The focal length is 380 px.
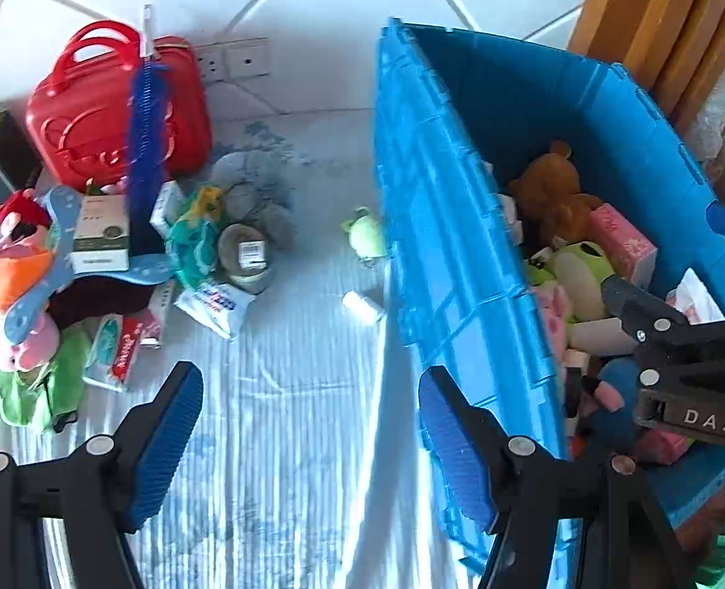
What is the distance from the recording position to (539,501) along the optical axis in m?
0.065

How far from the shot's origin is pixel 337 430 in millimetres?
475

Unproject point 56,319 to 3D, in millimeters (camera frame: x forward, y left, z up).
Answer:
(414, 428, -46)

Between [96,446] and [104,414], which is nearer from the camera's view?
[96,446]

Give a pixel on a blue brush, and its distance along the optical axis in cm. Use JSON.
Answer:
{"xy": [146, 122], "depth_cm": 42.8}

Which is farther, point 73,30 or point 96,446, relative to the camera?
point 73,30

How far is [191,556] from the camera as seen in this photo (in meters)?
0.374

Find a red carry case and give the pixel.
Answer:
(109, 110)

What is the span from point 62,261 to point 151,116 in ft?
0.792

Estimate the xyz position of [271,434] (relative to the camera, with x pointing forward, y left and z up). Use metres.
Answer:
(0.462, 0.113, -0.183)

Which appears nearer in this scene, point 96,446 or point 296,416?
point 96,446

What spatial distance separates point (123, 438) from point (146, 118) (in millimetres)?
507

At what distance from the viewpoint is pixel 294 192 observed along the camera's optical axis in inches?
24.39

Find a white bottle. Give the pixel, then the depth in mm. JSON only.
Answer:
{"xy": [364, 306], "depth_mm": 533}

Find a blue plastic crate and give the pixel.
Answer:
(439, 222)

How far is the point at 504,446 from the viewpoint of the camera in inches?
3.30

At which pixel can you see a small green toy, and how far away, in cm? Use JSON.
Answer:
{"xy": [364, 231], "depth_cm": 55.3}

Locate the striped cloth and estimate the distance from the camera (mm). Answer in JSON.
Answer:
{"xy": [283, 471], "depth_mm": 445}

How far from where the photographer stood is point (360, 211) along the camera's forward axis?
0.614 metres

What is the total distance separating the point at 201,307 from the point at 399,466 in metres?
0.341

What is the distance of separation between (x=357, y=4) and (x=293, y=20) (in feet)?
0.370

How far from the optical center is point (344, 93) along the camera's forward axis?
0.678m

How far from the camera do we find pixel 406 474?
456 mm
